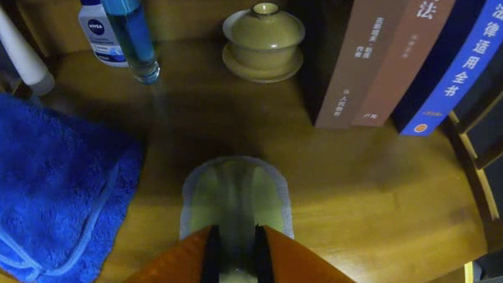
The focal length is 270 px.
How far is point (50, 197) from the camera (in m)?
0.148
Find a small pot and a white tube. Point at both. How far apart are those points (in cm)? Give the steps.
Small pot: pixel (261, 29), depth: about 24.4 cm
White tube: pixel (27, 63), depth: about 24.6 cm
Offset in the image plane: about 27.2 cm
Depth offset = 24.6 - 24.4 = 0.2 cm
Distance = sqrt(offset in the image plane^2 + depth offset^2) = sqrt(27.2^2 + 0.2^2) = 27.2 cm
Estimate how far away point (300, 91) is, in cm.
28.1
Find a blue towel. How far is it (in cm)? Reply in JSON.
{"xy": [46, 167], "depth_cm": 15.9}
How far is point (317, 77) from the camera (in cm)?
23.4
